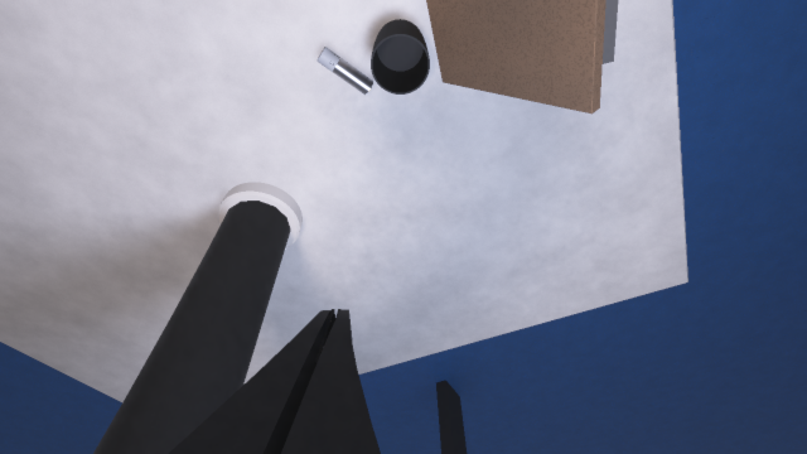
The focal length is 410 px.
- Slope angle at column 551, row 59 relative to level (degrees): 52
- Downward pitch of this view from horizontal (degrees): 50
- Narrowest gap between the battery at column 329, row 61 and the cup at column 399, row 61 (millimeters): 16
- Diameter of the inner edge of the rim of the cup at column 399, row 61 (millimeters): 43
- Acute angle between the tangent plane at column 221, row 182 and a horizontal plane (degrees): 0
